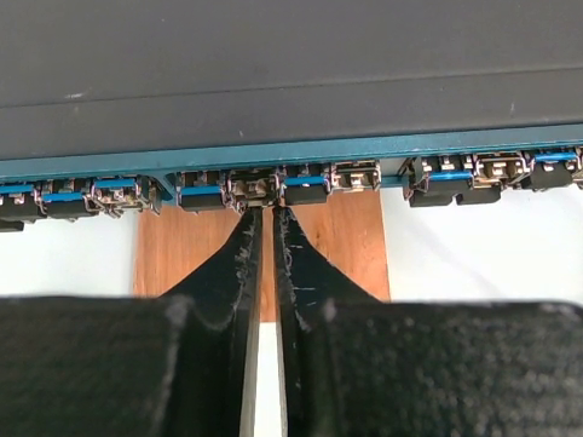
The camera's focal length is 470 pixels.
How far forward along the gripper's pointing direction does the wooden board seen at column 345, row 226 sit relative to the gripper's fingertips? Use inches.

5.4 in

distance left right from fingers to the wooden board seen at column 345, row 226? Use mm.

66 mm to the right

